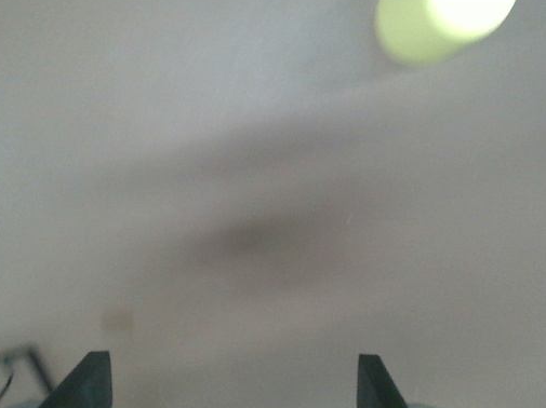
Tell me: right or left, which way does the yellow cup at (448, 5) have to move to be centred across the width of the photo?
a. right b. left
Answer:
b.
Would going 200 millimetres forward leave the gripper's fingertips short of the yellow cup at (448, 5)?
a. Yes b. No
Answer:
b.
